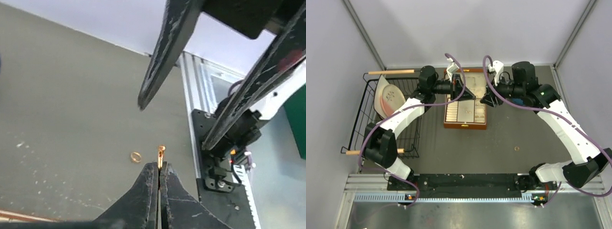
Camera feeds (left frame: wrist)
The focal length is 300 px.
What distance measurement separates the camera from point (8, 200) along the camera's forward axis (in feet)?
1.285

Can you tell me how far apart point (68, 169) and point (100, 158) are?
0.194 ft

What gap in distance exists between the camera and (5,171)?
0.414m

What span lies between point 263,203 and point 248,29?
19.87 inches

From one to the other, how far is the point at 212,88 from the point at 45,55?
1.357ft

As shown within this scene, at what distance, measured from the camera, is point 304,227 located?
0.107ft

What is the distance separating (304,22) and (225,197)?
0.477m

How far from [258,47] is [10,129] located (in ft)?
2.171

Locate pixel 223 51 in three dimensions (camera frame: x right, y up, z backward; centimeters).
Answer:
(19.5, 17.4, -84.1)

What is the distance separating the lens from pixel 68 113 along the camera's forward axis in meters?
0.528

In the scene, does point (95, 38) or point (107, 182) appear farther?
point (95, 38)

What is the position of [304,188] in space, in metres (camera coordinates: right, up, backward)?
(0.354, -0.174, -0.689)

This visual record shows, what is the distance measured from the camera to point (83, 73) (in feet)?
1.984

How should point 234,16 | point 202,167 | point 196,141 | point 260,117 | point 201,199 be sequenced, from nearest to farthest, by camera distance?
point 234,16, point 260,117, point 201,199, point 202,167, point 196,141

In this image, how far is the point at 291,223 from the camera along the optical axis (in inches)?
23.57

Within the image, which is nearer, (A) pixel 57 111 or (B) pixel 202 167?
(A) pixel 57 111

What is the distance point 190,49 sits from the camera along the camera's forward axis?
833 mm

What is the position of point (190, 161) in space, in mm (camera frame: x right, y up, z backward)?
(73, -93, -587)

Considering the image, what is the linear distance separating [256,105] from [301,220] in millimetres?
302

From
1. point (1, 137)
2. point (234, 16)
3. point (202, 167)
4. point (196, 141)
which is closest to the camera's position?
point (234, 16)

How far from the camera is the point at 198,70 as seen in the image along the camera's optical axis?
0.809 meters

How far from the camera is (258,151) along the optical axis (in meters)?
0.700

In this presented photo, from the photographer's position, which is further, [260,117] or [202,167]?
[202,167]
